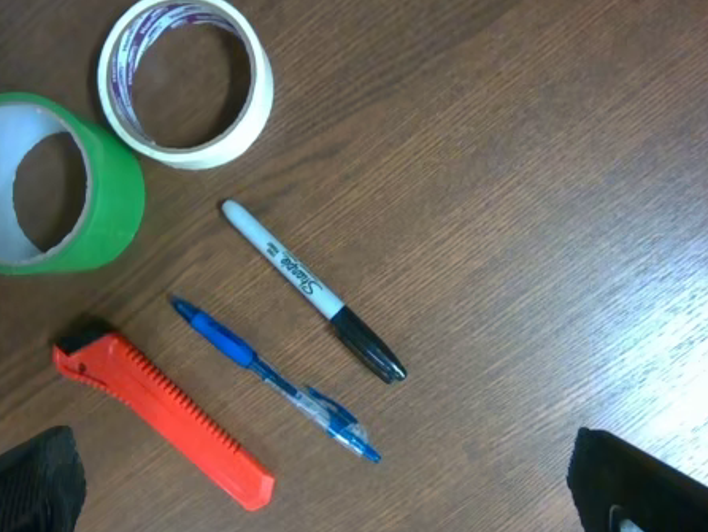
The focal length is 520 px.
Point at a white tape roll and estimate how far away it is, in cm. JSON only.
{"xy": [181, 7], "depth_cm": 27.4}
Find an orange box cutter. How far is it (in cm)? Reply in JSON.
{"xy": [97, 359], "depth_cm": 28.5}
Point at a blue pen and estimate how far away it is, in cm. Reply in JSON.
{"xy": [311, 402], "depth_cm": 28.6}
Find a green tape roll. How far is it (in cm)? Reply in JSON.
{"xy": [8, 121], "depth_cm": 26.7}
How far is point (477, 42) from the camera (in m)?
0.278
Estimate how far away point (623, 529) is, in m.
0.081
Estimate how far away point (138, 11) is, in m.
0.270
